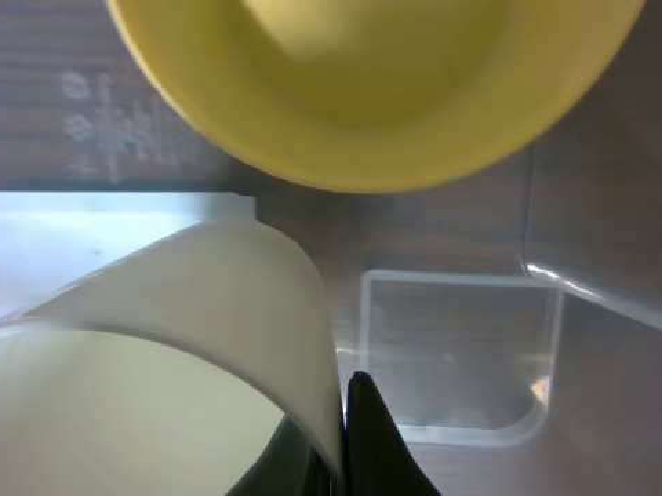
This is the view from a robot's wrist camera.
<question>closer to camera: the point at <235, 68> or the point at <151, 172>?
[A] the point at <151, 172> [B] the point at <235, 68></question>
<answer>[B] the point at <235, 68></answer>
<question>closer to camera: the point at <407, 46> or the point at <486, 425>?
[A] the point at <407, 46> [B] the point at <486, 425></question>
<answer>[A] the point at <407, 46></answer>
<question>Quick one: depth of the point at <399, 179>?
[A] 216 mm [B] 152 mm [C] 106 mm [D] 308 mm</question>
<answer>[C] 106 mm</answer>
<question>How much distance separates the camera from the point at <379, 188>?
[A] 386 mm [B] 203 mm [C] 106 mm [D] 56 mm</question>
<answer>[C] 106 mm</answer>
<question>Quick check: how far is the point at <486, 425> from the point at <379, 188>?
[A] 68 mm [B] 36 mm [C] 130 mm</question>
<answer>[C] 130 mm</answer>
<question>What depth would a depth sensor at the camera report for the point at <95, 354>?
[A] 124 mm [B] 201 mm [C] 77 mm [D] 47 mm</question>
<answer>[A] 124 mm</answer>
